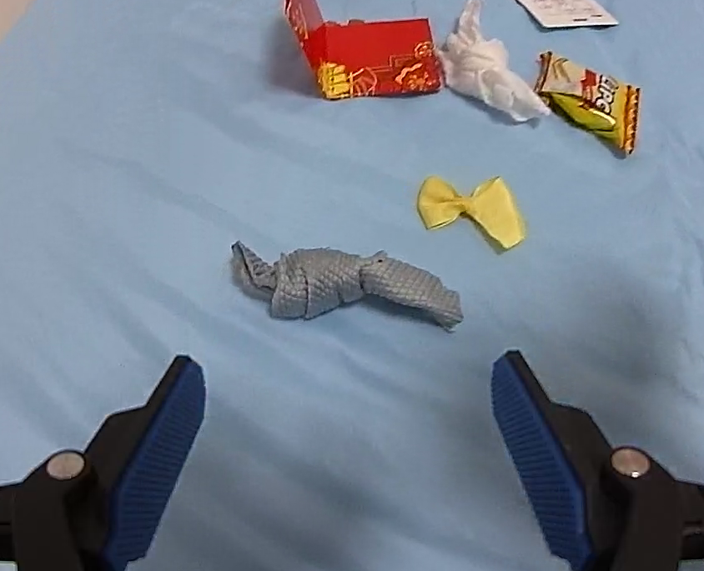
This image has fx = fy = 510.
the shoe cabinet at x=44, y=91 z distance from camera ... not visible
